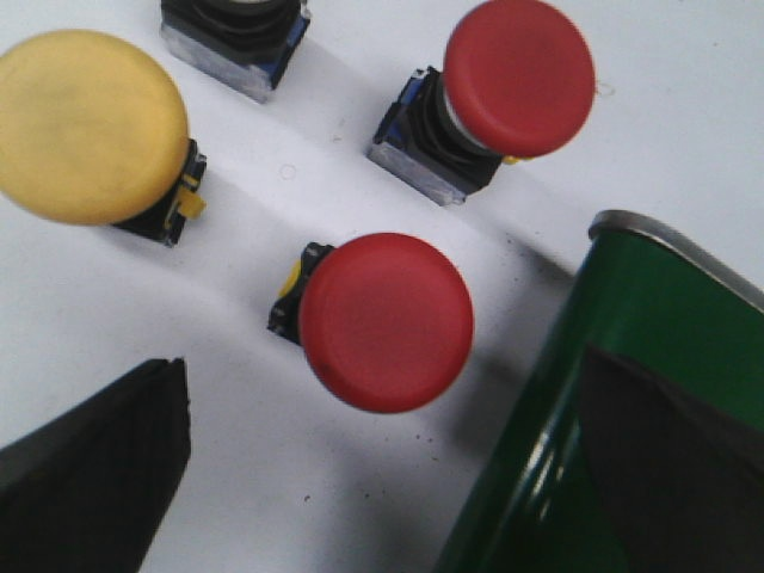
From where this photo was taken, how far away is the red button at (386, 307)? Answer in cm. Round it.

Its depth is about 12 centimetres.

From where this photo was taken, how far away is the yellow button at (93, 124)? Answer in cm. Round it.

Its depth is about 11 centimetres.

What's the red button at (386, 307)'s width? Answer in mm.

About 38 millimetres, judging by the image.

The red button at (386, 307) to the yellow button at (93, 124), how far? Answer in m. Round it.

They're about 0.07 metres apart.

